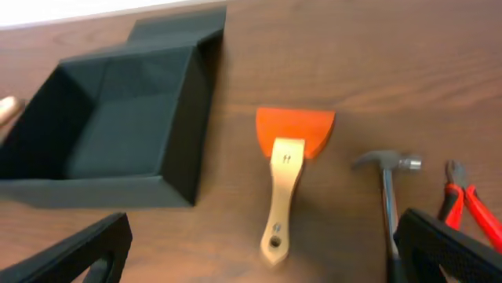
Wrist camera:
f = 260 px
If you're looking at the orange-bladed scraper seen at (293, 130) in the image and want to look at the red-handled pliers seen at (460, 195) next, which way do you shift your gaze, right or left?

Right.

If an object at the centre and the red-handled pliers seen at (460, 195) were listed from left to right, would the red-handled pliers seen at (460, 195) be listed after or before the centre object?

After.

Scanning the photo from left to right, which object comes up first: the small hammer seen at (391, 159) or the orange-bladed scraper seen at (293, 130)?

The orange-bladed scraper.

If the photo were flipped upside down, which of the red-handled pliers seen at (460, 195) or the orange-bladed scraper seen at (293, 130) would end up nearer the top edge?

The red-handled pliers.

